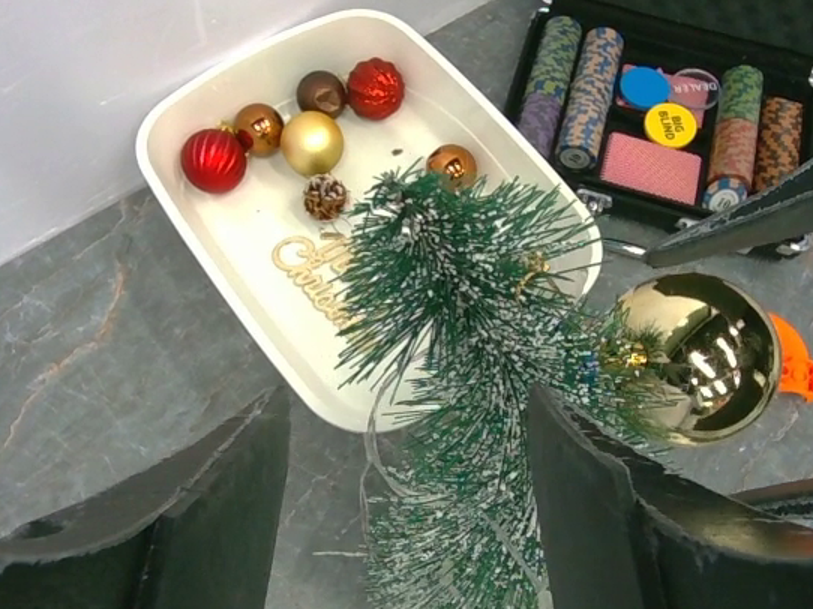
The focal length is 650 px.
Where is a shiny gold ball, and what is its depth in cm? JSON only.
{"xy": [258, 122], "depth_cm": 59.2}
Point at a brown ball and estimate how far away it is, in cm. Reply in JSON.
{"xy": [320, 92], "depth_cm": 60.5}
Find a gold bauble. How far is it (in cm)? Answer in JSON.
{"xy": [311, 131], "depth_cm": 57.9}
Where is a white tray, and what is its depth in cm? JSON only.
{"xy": [231, 227], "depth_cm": 59.4}
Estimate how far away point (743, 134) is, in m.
0.609
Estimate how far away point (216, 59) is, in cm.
56.4
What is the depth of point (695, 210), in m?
0.582
